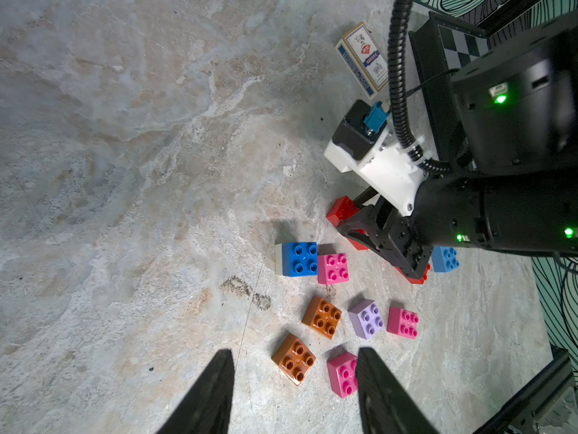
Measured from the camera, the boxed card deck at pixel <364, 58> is 0.371 m away.
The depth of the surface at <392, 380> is 0.074 m.
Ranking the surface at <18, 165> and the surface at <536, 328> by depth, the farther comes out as the surface at <536, 328>.
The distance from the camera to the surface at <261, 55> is 0.311 m.
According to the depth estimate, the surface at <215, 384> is 0.074 m from the camera.
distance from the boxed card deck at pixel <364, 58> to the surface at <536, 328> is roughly 0.624 m
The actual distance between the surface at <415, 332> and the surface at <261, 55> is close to 0.393 m.
